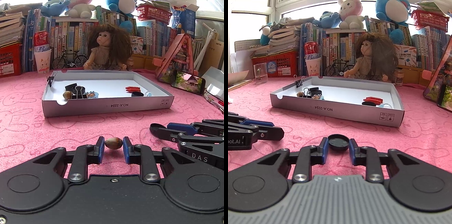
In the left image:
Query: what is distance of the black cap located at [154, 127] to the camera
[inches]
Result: Estimated at 8.4in.
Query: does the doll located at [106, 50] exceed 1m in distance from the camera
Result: No
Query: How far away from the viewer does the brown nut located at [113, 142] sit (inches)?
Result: Its depth is about 6.1in.
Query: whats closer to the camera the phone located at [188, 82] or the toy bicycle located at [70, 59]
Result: the phone
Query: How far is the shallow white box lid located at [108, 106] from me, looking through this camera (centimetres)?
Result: The camera is 24.7cm from the shallow white box lid located at [108, 106].
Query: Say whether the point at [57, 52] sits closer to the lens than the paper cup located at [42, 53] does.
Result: No
